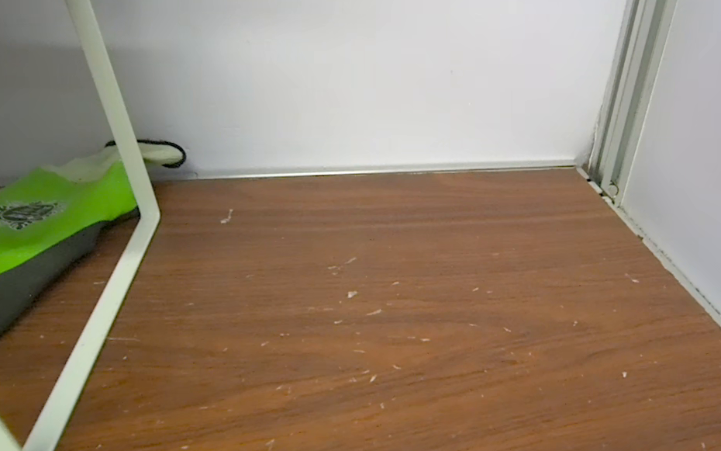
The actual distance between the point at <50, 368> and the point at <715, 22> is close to 49.6 cm.
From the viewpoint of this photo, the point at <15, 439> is 23.3 cm away.
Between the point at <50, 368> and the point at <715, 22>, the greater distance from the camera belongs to the point at <715, 22>.
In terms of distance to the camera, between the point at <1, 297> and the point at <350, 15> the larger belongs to the point at <350, 15>.
